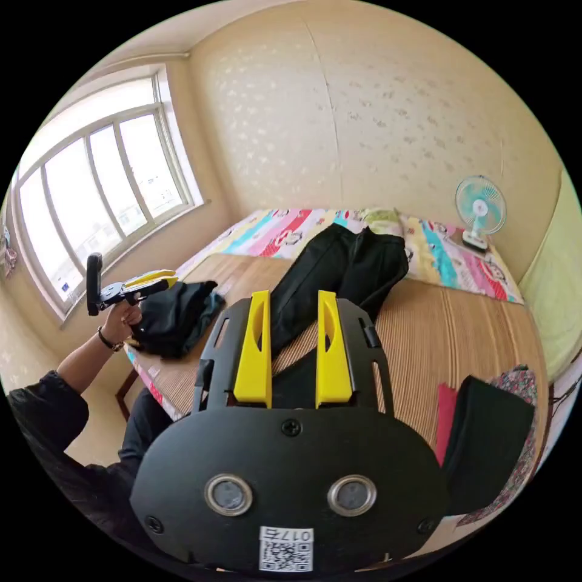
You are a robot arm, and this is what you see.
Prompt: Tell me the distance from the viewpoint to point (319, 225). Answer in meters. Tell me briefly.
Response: It's roughly 1.150 meters from the lens.

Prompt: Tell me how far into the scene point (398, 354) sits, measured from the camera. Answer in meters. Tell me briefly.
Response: Looks like 0.444 meters.

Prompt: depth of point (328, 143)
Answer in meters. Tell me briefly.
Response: Its depth is about 0.980 meters.

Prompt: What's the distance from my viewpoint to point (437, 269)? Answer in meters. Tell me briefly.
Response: It's roughly 0.654 meters from the lens.

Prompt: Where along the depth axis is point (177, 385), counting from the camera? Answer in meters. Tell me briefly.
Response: About 0.484 meters from the camera.

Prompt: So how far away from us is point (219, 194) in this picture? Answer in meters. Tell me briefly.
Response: It's about 1.673 meters away.

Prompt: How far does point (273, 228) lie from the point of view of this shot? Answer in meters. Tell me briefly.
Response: Its depth is about 1.258 meters.

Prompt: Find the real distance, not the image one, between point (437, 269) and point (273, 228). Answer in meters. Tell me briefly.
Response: roughly 1.130 meters

